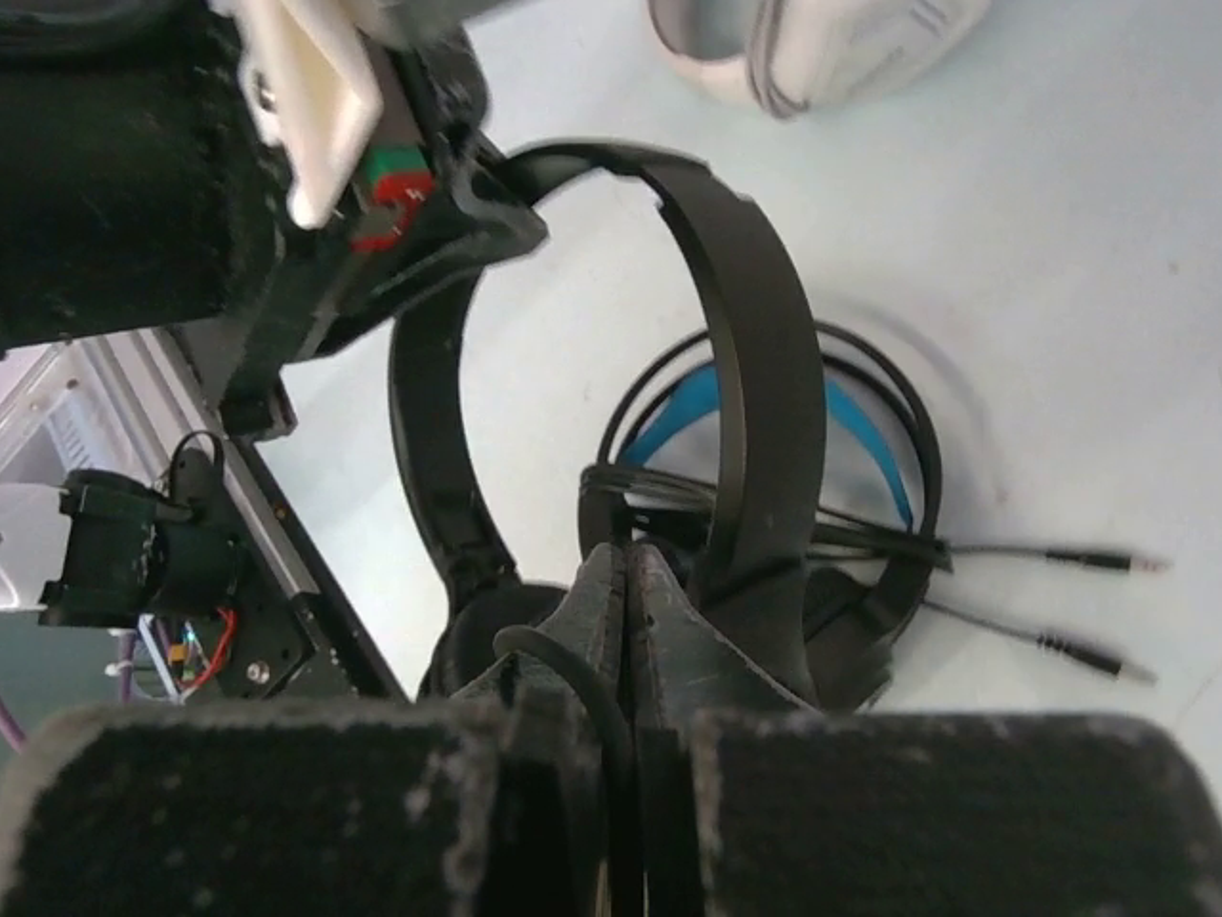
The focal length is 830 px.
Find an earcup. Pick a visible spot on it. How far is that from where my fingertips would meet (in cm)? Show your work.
Where the fingertips would meet: pixel (625, 559), depth ≈ 14.9 cm
Earcup: pixel (524, 602), depth ≈ 25.7 cm
Forward = object depth - fingertip depth = 25.7 - 14.9 = 10.8 cm
Right of the fingertips ≈ -3.2 cm
Down from the fingertips ≈ 2.7 cm
Total distance = sqrt(forward^2 + right^2 + down^2) = sqrt(10.8^2 + (-3.2)^2 + 2.7^2) = 11.6 cm
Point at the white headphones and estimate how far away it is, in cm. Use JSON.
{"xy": [781, 56], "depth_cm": 42.0}
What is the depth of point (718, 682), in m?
0.083
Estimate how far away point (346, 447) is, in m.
0.559
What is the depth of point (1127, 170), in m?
0.404
